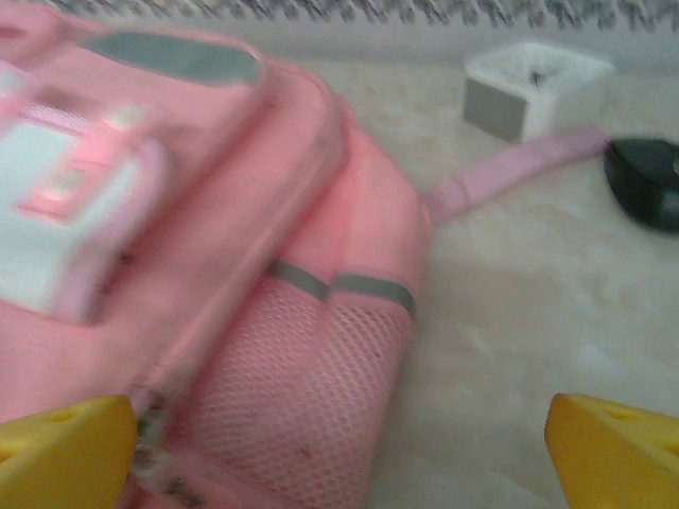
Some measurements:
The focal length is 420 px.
How far back is the spot at pixel 423,316 relative to the spot at pixel 72,449, as seen by the camera in cm?
13.6
How far away from the viewer does the spot at pixel 488,464 sit in cm?
15.9
Measure the spot at pixel 581,404 to the spot at pixel 488,464, straight line. Use cm.
9.1
Compute the norm of the vector from the spot at pixel 423,316 to the spot at pixel 501,291. Use cm.
4.5
How far away from the viewer does the spot at pixel 501,291 sit in cm?
21.7
